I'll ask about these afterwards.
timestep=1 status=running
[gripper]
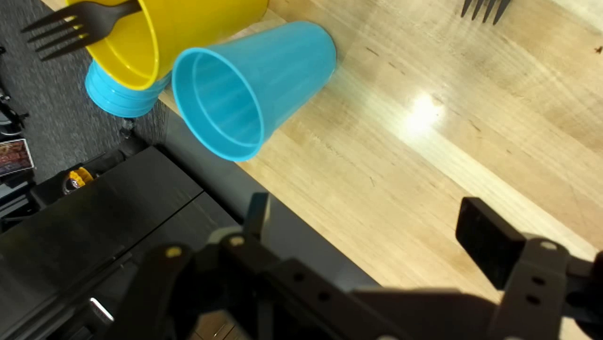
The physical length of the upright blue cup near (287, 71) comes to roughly 4.8 inches.
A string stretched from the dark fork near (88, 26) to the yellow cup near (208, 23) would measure 3.2 inches.
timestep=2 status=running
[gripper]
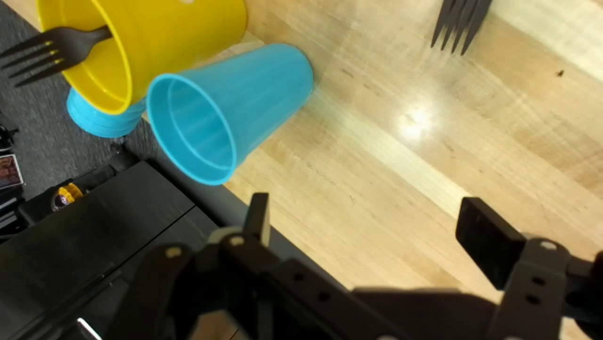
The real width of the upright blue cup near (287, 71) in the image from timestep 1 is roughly 2.5 inches.
